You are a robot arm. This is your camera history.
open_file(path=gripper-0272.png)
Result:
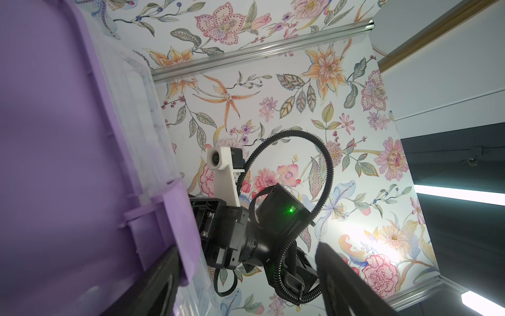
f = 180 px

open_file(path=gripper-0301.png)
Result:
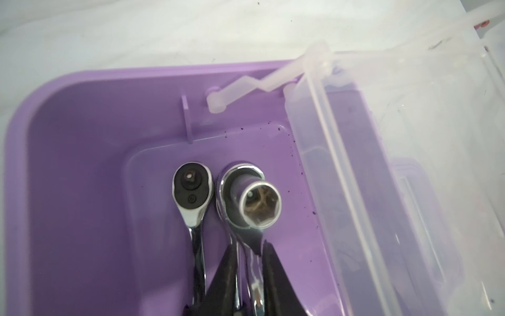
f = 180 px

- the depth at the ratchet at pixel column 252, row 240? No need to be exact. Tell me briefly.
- About 95 mm.
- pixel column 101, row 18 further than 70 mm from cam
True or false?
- True.
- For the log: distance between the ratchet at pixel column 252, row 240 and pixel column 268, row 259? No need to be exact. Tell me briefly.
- Around 19 mm, point to point.
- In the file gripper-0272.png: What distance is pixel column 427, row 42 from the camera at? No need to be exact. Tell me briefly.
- Close to 1407 mm.
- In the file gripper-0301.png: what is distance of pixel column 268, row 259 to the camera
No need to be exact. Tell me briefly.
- Roughly 78 mm.
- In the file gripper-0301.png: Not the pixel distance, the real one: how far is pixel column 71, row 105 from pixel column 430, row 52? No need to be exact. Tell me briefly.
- Looks like 417 mm.
